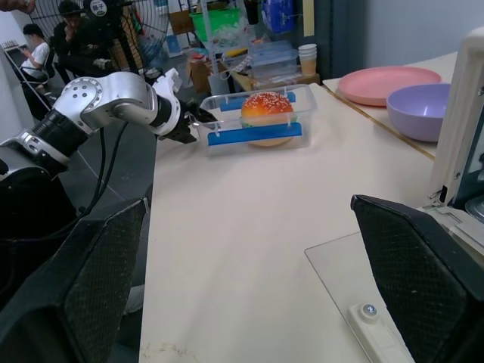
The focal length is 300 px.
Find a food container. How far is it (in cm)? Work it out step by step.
Location: (234, 134)
Endpoints: (197, 130), (310, 114)
Apparent span = sqrt((310 - 197)**2 + (130 - 114)**2) = 114 px
Actual span ~ 17.7 cm
Distance from the camera = focal length * actual span / apparent span = 300 * 17.7 / 114 = 46.6 cm
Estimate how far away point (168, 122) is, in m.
0.443
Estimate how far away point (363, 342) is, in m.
0.219
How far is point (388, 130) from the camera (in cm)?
48.0
